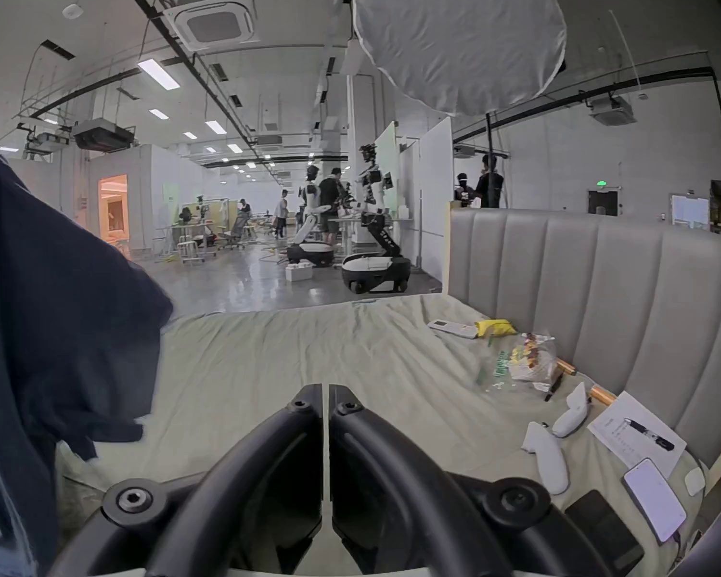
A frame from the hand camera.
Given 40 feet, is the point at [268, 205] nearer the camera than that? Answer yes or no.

yes

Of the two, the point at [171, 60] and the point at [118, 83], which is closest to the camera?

the point at [171, 60]

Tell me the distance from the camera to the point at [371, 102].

17.4 feet

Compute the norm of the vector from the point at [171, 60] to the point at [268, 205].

14.5 feet

